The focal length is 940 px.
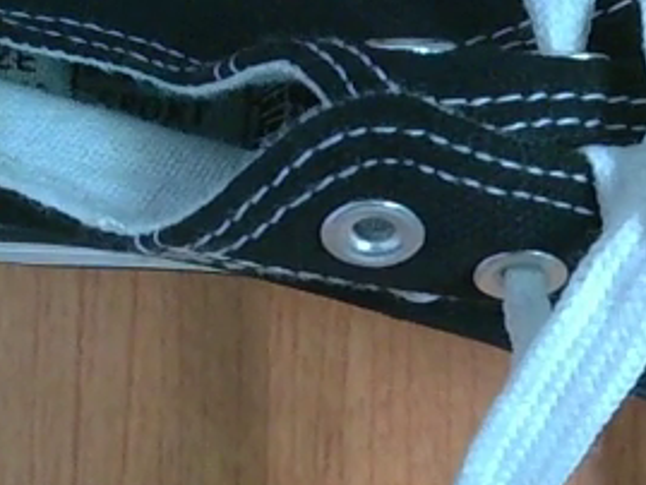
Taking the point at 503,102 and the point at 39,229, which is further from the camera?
the point at 39,229

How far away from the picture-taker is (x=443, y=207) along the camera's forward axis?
8.9 cm

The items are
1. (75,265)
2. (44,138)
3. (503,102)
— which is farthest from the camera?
(75,265)

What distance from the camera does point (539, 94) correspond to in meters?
0.092

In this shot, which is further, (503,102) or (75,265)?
(75,265)

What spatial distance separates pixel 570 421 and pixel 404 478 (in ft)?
0.246

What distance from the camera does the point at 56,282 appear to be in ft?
0.531

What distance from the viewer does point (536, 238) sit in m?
0.091

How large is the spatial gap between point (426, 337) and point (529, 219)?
0.069m

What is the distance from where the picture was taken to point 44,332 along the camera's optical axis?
0.530 ft

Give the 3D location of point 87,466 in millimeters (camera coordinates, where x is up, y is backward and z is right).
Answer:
(-38, -159, -39)

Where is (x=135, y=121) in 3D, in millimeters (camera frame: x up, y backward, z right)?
(14, -119, -22)

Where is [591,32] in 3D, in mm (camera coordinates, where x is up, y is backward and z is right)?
(23, -101, 29)

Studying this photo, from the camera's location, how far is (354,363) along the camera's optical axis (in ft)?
0.515

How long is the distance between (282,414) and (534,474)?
7.6 cm

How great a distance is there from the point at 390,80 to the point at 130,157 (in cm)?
3.6

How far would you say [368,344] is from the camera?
15.7 centimetres

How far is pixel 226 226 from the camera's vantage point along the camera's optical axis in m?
0.093

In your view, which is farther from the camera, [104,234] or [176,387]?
[176,387]

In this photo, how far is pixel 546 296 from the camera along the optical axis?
0.315 feet

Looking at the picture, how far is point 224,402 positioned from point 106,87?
2.33 inches

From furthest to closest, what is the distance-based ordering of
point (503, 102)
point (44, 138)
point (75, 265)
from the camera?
point (75, 265), point (44, 138), point (503, 102)
